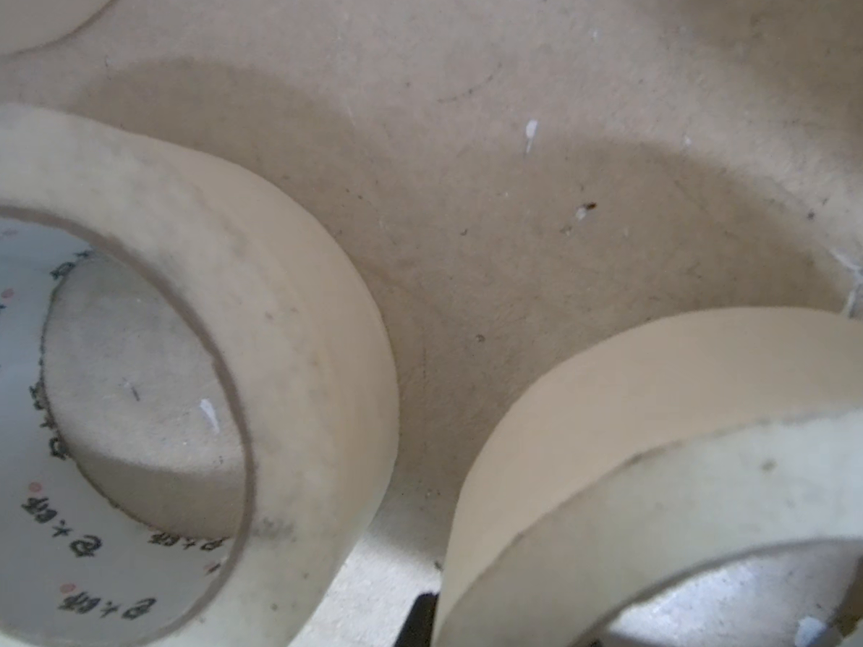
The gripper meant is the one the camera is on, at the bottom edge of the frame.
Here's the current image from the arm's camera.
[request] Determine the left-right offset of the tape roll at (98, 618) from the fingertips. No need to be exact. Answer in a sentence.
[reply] The left/right displacement of the tape roll at (98, 618) relative to the tool tip is 9 cm left.
